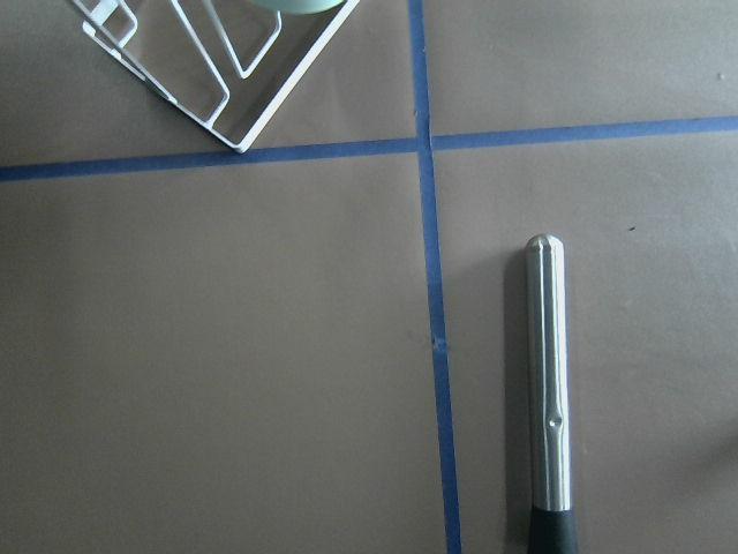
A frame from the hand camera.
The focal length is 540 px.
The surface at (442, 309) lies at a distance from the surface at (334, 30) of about 0.202 m.
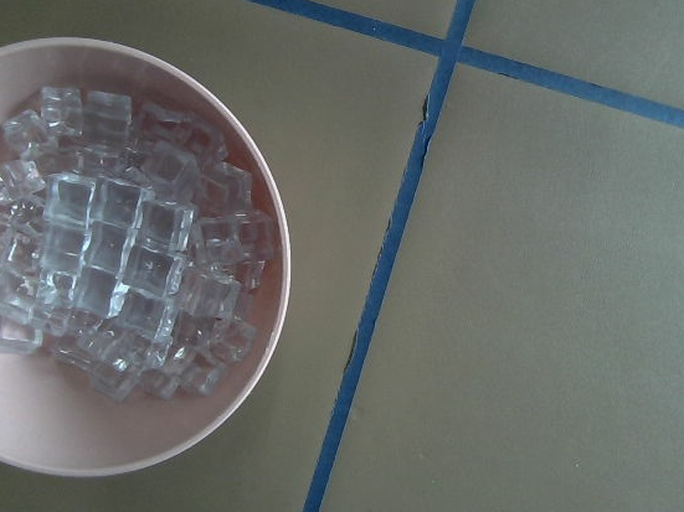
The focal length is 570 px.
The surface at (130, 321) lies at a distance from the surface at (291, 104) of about 0.156 m.
